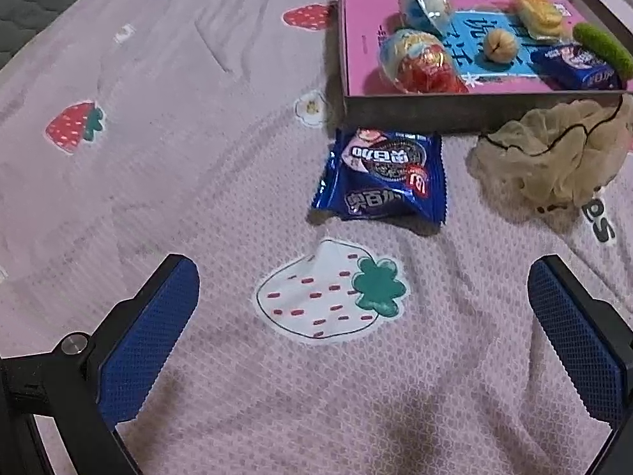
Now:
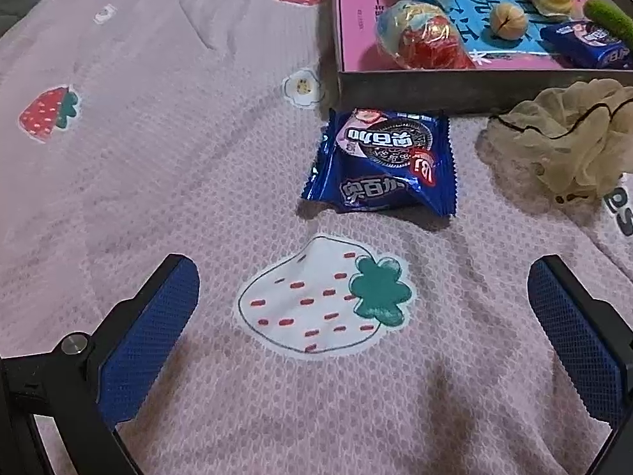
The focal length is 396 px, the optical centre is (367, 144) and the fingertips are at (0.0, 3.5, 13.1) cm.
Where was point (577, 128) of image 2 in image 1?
[555, 146]
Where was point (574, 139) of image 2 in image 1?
[552, 156]
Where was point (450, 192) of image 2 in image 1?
[441, 202]
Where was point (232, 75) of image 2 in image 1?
[248, 96]
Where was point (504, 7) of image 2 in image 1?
[496, 34]
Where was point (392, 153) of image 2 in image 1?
[390, 168]
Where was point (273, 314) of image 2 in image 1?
[286, 305]
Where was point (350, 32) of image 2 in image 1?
[355, 57]
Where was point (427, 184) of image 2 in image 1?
[420, 195]
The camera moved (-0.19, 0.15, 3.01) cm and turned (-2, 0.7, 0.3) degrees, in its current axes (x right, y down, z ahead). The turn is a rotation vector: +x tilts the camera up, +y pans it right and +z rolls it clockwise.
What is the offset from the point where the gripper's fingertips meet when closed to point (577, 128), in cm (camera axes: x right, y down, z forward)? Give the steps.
In image 1: (555, 146)
Lens distortion: too large to triangulate
Depth ≈ 18.4 cm
Right of the camera ≈ 10.9 cm
Down from the camera ≈ -0.8 cm
Offset = (right, down, depth) - fingertips = (10.9, -0.8, 18.4) - (0.0, 3.5, 13.1) = (10.9, -4.3, 5.3) cm
If I closed now, would that point be between the fingertips? no
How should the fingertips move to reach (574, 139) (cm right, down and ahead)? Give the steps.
In image 1: (552, 156)
Lens distortion: too large to triangulate
Depth ≈ 18.2 cm
Right of the camera ≈ 10.6 cm
Down from the camera ≈ -0.2 cm
Offset = (right, down, depth) - fingertips = (10.6, -0.2, 18.2) - (0.0, 3.5, 13.1) = (10.6, -3.7, 5.1) cm
If I closed now, would that point be between the fingertips? no
